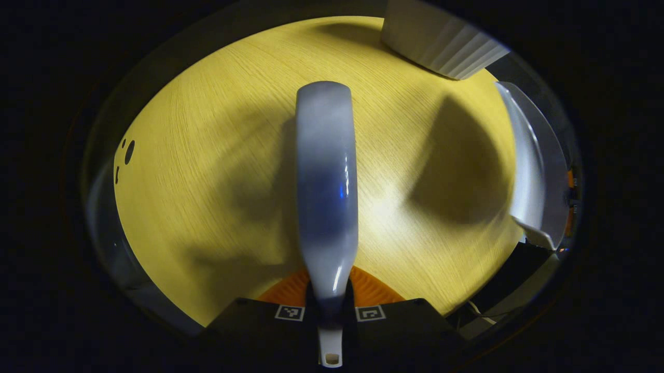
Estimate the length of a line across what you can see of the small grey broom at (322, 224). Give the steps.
Physical size: about 3.4 cm
Opposite edges: (298, 225), (358, 223)
Size in pixels = sqrt((358 - 298)^2 + (225 - 223)^2) = 60 px
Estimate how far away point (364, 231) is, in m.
0.146
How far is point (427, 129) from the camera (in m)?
0.151
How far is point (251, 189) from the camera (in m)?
0.139
